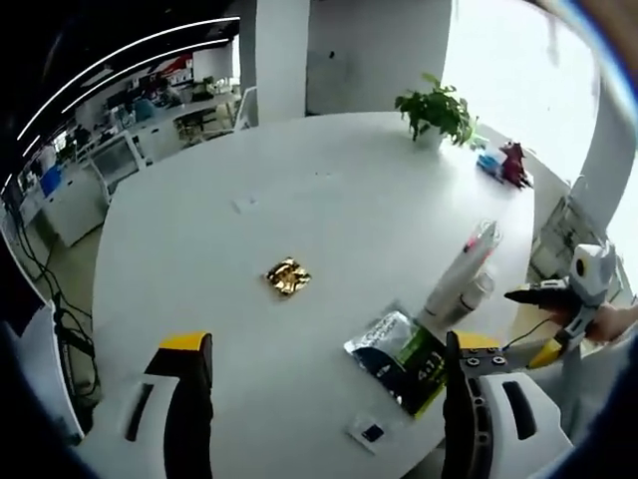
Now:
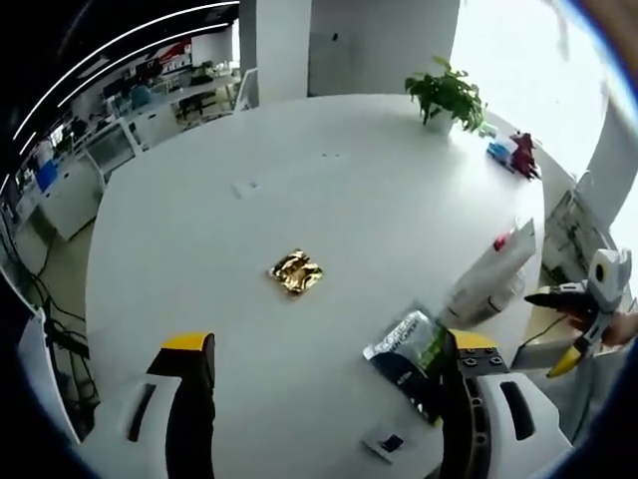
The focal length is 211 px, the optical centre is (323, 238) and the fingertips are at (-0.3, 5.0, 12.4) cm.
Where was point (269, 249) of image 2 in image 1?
[262, 257]
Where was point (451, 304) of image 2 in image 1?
[426, 305]
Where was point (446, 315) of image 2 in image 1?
[423, 316]
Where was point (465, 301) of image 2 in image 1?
[437, 301]
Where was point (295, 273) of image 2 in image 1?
[286, 278]
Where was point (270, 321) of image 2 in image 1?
[263, 319]
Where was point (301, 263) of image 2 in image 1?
[291, 269]
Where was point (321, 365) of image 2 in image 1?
[306, 358]
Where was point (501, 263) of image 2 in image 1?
[468, 263]
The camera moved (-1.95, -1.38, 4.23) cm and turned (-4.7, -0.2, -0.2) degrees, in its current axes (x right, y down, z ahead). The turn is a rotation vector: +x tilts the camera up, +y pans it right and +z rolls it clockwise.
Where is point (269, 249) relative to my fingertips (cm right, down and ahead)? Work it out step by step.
Match in image 1: (262, 257)
Lens distortion: too large to triangulate
Depth by eye ≈ 32.7 cm
Right of the camera ≈ -8.6 cm
Down from the camera ≈ 1.7 cm
Offset = (right, down, depth) − fingertips = (-8.6, 1.7, 32.7) − (-0.3, 5.0, 12.4) = (-8.3, -3.3, 20.3) cm
Between the fingers? no
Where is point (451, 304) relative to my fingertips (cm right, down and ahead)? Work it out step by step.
Match in image 1: (426, 305)
Lens distortion: too large to triangulate
Depth by eye ≈ 23.8 cm
Right of the camera ≈ 17.3 cm
Down from the camera ≈ 8.9 cm
Offset = (right, down, depth) − fingertips = (17.3, 8.9, 23.8) − (-0.3, 5.0, 12.4) = (17.6, 3.9, 11.4) cm
Between the fingers? no
